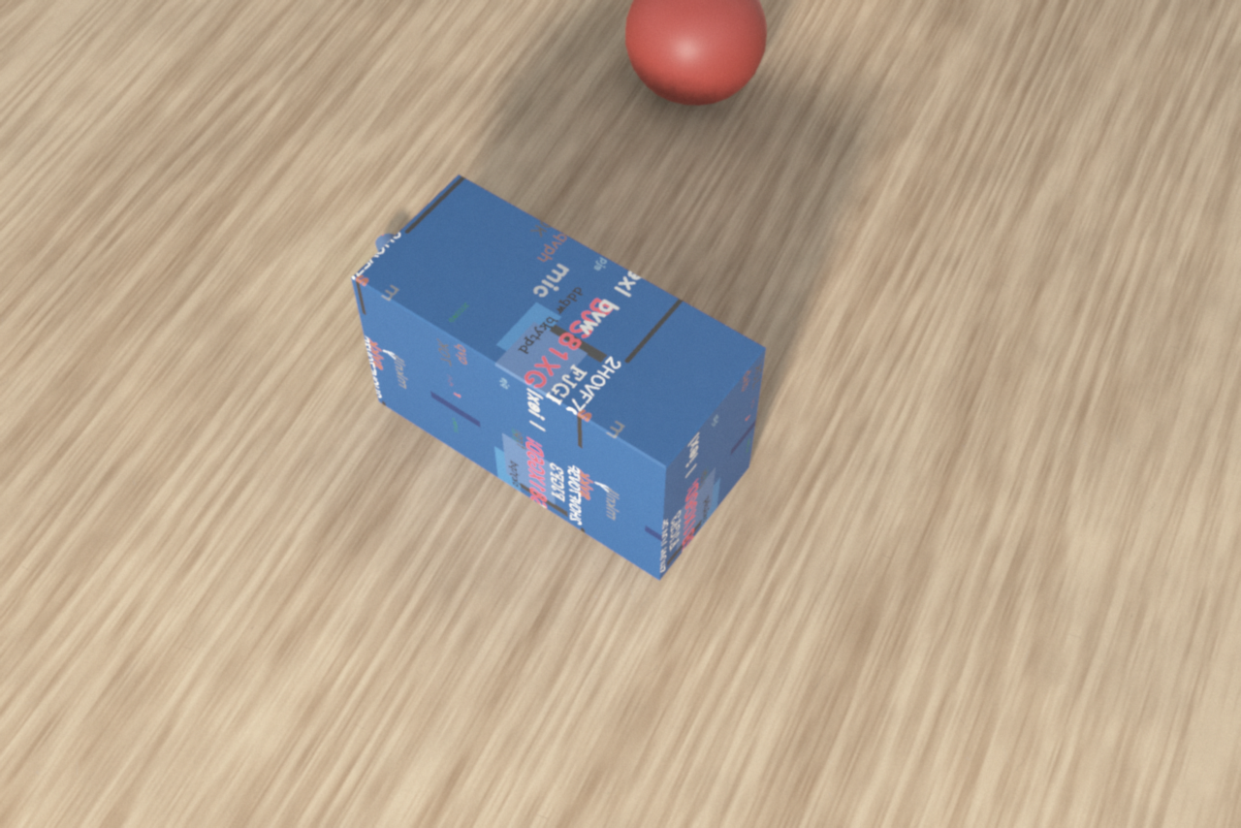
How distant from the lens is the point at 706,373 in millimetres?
585

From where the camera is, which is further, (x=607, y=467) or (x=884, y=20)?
(x=884, y=20)

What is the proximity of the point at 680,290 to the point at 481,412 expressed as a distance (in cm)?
13.7

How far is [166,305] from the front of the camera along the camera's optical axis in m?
0.712

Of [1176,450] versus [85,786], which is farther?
[1176,450]

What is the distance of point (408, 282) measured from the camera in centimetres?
60.8

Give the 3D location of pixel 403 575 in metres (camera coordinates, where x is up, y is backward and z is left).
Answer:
(-0.066, -0.636, 0.089)

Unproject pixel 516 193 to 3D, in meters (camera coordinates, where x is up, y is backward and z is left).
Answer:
(0.106, -0.751, 0.050)

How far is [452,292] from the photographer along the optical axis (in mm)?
605

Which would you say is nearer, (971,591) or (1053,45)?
(971,591)

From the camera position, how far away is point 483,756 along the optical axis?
594 millimetres

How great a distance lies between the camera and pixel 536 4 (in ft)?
2.702

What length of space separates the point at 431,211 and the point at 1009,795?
12.57 inches

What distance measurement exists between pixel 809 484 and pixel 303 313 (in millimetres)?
242

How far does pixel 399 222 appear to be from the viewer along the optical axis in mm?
740

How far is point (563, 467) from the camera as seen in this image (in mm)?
614

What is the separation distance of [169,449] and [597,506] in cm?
19.2

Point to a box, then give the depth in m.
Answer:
(560, 372), 0.584 m
